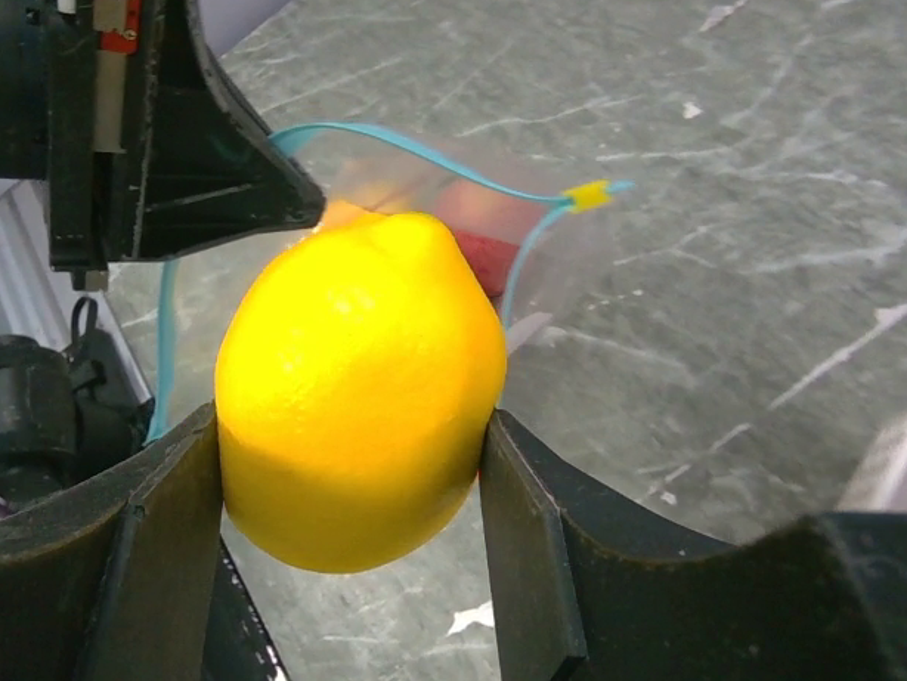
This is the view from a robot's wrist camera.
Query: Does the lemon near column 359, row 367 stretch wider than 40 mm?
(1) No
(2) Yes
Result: 2
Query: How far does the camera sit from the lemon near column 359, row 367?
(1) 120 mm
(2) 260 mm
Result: 1
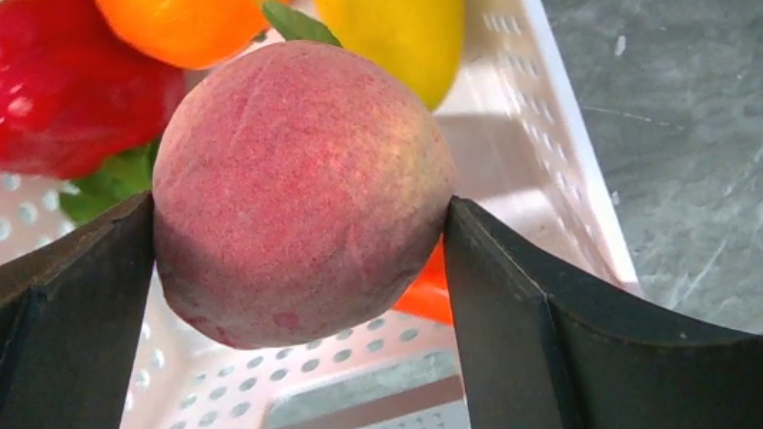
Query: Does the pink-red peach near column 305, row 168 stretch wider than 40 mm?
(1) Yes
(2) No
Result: 1
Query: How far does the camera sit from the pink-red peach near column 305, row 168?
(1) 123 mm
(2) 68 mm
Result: 1
